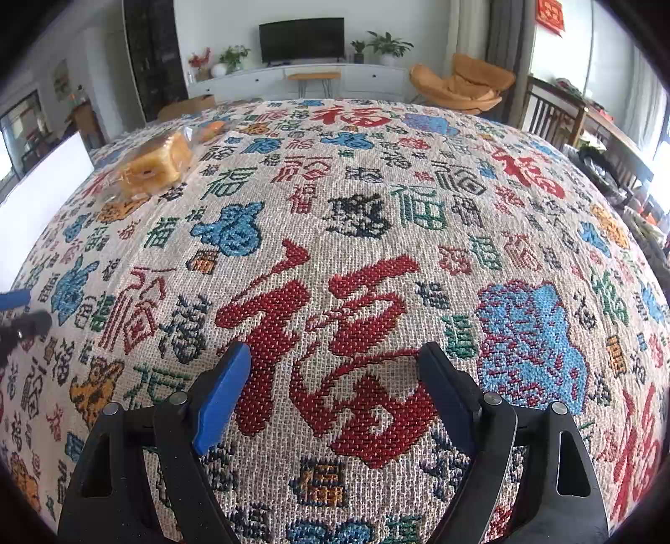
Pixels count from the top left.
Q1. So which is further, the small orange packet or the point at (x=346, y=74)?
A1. point at (x=346, y=74)

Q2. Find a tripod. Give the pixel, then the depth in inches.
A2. Not visible

